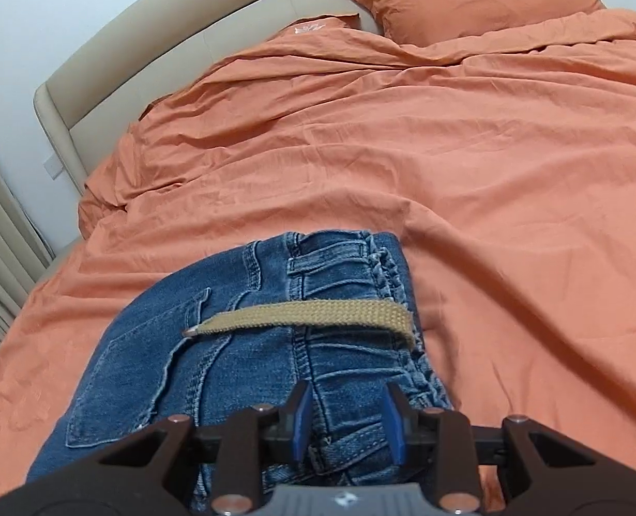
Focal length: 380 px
Any idea how far the surface at (280, 211) is from the surface at (47, 361)?
(A) 0.39 m (B) 0.83 m
=> A
am i right that the surface at (280, 211) is further from camera than the surface at (579, 292)
(A) Yes (B) No
=> A
Who's farther from the camera here, the surface at (331, 43) or the surface at (47, 361)?
(A) the surface at (331, 43) (B) the surface at (47, 361)
=> A
What's the depth to the surface at (97, 105)?
(A) 1.92 m (B) 0.66 m (C) 3.28 m (D) 1.12 m
=> D
